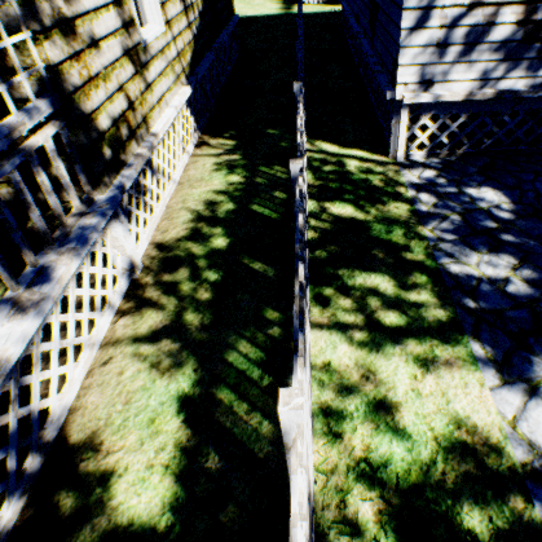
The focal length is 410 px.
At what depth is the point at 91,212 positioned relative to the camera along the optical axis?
3958 mm

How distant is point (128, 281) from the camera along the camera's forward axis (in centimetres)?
483

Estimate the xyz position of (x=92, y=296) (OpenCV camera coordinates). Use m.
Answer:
(-1.91, 0.26, 4.74)

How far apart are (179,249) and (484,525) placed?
4.05m

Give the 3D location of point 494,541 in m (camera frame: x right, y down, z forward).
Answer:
(1.41, 1.68, 2.59)

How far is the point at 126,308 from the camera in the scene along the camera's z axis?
455 cm

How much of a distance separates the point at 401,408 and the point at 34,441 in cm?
277

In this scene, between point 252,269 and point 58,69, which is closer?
point 58,69

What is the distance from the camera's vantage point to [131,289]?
4765 millimetres

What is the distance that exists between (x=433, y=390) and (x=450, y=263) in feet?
5.46

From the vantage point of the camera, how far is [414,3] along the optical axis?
4887 millimetres

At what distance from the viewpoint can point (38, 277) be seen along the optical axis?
3316 mm

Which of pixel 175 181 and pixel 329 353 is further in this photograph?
pixel 175 181

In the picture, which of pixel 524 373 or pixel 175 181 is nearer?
pixel 524 373

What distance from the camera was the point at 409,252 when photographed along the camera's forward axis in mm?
4699

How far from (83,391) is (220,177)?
3.76m

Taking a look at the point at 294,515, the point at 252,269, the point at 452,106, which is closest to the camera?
the point at 294,515

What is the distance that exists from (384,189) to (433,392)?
327 centimetres

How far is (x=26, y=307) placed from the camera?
3.08m

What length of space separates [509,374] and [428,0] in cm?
456

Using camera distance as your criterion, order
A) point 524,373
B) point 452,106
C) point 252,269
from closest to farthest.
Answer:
1. point 524,373
2. point 252,269
3. point 452,106

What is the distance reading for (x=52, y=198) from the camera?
3.53 meters

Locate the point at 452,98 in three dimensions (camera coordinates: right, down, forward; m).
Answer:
(2.61, -2.47, 5.54)
